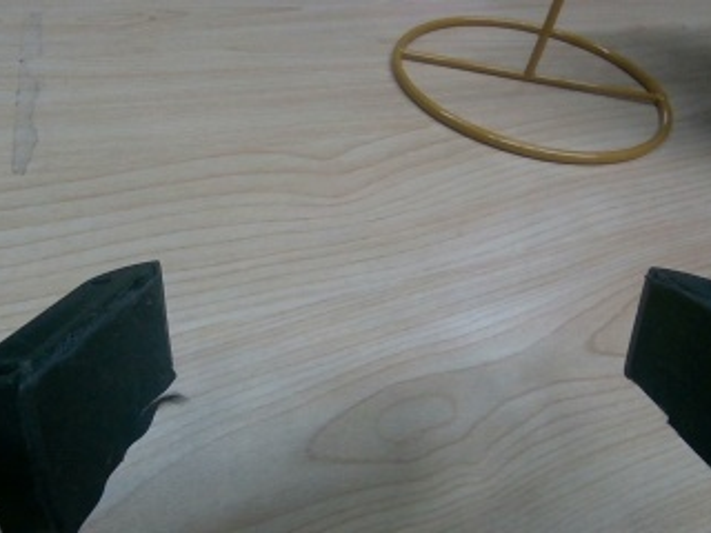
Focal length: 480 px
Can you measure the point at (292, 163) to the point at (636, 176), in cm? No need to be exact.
16 cm.
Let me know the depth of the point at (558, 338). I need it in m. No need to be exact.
0.16 m.
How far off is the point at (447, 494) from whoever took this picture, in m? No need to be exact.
0.12 m.
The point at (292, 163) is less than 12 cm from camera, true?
No.
